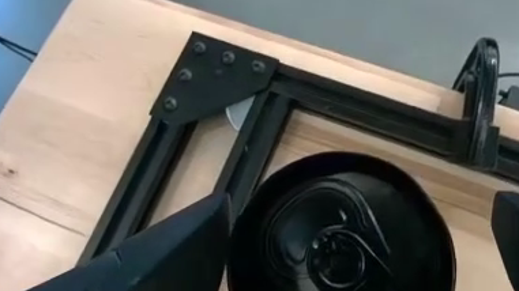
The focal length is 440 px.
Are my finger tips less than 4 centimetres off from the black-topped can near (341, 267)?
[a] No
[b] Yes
b
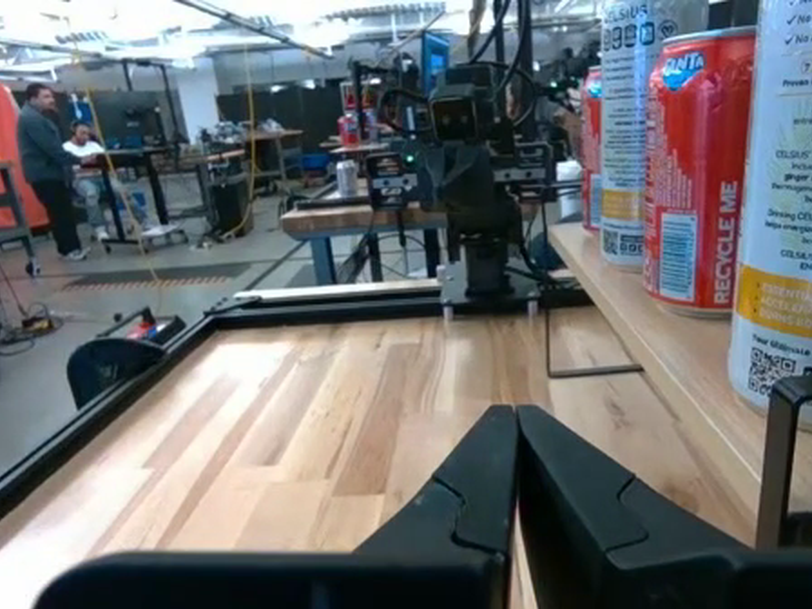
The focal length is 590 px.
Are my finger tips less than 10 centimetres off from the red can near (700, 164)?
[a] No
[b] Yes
a
